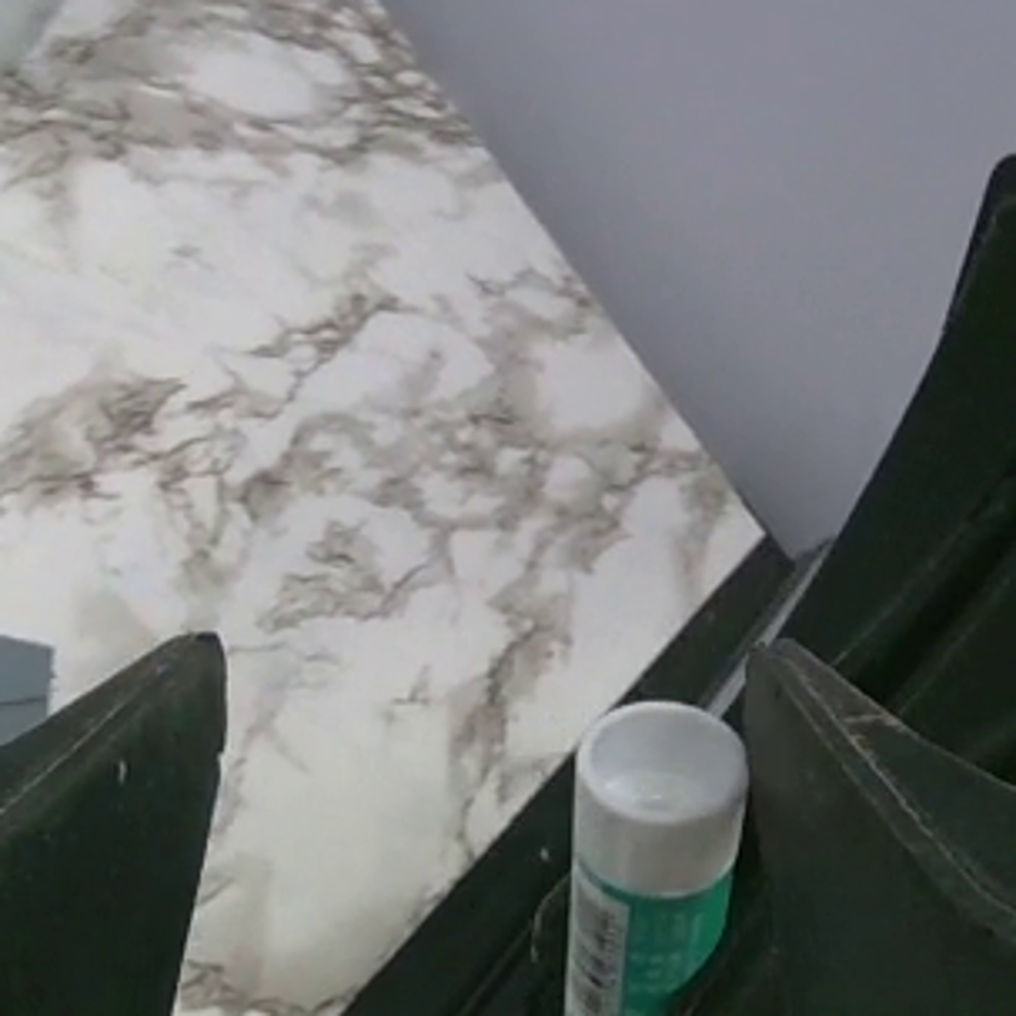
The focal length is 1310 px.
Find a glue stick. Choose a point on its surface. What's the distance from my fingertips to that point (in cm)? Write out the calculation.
Where the fingertips would meet: at (480, 672), depth ≈ 14.9 cm
Glue stick: at (656, 773), depth ≈ 14.7 cm
Forward = object depth - fingertip depth = 14.7 - 14.9 = -0.2 cm
Right of the fingertips ≈ 2.0 cm
Down from the fingertips ≈ 1.1 cm
Straight-line distance = √(forward² + right² + down²) = √((-0.2)² + 2.0² + 1.1²) = 2.3 cm
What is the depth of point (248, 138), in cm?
58.9
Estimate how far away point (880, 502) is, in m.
0.176
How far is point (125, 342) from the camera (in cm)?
48.3
